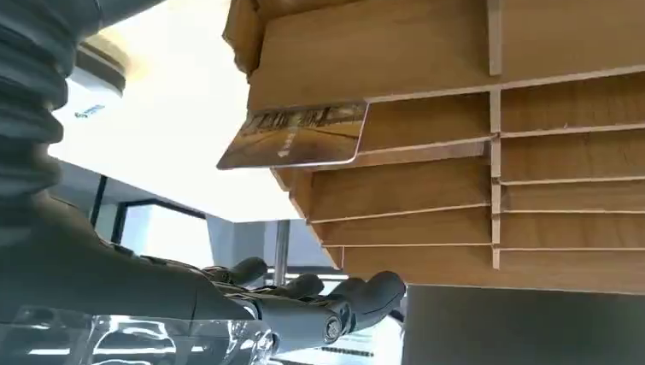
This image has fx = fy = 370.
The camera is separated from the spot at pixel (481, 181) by eighteen centimetres.
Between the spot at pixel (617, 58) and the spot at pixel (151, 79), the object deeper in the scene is the spot at pixel (151, 79).
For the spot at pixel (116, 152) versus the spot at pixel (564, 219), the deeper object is the spot at pixel (116, 152).
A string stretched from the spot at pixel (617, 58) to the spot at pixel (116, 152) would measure forty-six centimetres.
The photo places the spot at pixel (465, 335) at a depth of twenty-six centimetres.
